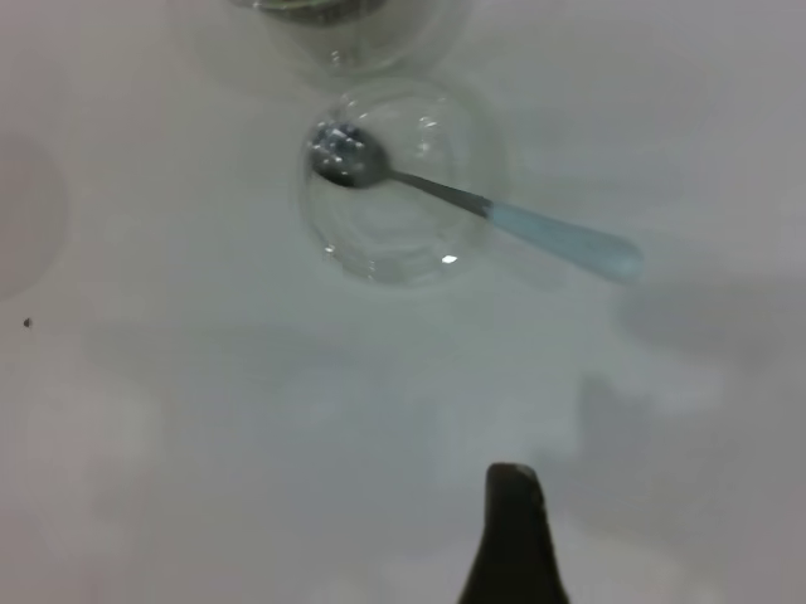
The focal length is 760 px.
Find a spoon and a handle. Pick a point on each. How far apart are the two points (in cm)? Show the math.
Spoon: at (345, 154), depth ≈ 33.9 cm
Handle: at (606, 254), depth ≈ 31.1 cm
Difference in the image plane ≈ 11.7 cm
Depth difference = 33.9 − 31.1 = 2.8 cm
Straight-line distance = √(difference in the image plane² + depth difference²) = √(11.7² + 2.8²) = 12.0 cm
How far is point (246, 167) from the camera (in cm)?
34.9
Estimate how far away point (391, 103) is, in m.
0.336
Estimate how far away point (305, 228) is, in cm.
34.1
